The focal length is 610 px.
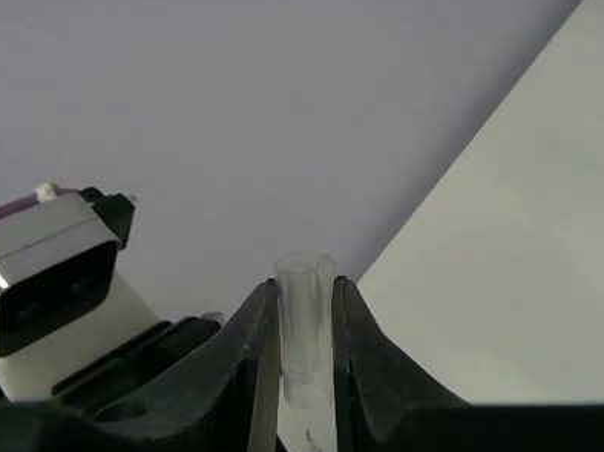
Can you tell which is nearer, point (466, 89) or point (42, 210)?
point (42, 210)

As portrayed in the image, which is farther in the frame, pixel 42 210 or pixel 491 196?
pixel 491 196

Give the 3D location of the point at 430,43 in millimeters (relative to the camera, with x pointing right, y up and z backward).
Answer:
(129, 183, -599)

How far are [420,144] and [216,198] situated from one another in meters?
0.223

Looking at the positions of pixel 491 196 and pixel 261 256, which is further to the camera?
pixel 261 256

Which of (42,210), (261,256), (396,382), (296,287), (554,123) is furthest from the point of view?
(261,256)

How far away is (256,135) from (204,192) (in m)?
0.076

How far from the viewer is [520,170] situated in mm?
552

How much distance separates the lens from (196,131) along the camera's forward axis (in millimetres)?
578

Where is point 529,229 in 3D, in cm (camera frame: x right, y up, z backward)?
(19.4, -0.2, -50.8)

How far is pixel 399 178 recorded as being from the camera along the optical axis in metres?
0.656

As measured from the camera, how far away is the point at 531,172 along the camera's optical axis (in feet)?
1.770

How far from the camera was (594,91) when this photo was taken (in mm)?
528

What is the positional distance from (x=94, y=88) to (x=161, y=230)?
0.498 feet

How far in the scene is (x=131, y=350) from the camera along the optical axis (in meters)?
0.218

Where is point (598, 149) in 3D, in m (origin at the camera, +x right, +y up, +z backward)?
(0.247, 0.064, -0.491)

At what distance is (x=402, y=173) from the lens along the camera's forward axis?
654mm

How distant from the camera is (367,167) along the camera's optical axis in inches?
25.20

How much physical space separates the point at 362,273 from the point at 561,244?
0.265 metres

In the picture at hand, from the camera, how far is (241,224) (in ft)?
2.074

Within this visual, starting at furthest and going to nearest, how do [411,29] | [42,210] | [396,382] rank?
[411,29]
[42,210]
[396,382]

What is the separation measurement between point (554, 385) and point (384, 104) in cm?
32.1

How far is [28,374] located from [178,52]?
1.307 ft
